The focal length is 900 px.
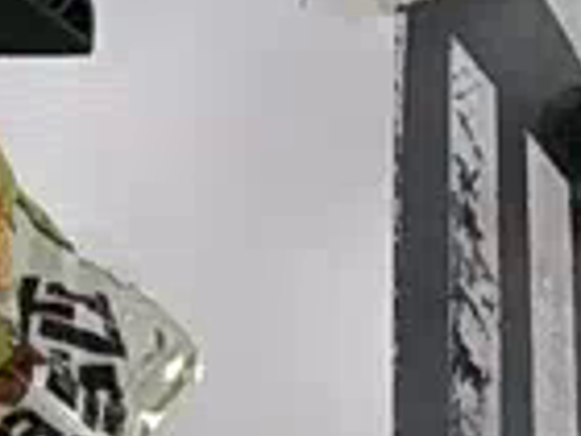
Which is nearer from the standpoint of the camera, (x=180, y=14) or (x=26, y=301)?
(x=26, y=301)

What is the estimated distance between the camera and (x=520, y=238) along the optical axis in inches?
129.89

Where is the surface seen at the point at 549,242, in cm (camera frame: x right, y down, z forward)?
(106.5, 10.1, 359.9)

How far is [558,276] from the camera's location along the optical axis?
3.64m

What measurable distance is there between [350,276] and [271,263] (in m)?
0.10

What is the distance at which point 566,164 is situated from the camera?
13.208ft

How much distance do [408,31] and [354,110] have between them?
208.3 centimetres

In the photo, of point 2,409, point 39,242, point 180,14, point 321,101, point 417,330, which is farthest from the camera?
point 417,330

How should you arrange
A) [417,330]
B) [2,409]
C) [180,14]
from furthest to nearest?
1. [417,330]
2. [180,14]
3. [2,409]

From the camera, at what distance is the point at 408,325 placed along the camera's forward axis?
240.4 centimetres

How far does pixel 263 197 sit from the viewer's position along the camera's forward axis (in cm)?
58.6

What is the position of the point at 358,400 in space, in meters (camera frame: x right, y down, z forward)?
(0.050, 0.131, 0.640)

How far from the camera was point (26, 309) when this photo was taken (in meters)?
0.35

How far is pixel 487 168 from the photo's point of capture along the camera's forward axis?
3122 millimetres

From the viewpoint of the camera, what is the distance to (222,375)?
519 mm

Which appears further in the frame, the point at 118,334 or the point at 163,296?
the point at 163,296

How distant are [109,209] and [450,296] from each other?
89.92 inches

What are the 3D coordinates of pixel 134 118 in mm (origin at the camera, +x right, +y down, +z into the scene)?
(-80, -52, 499)

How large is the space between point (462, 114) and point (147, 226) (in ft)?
8.56

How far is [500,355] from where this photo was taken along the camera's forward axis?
295.1cm

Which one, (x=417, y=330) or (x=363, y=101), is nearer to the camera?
(x=363, y=101)

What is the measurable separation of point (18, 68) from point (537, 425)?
3.03 m

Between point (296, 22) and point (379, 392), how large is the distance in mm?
275
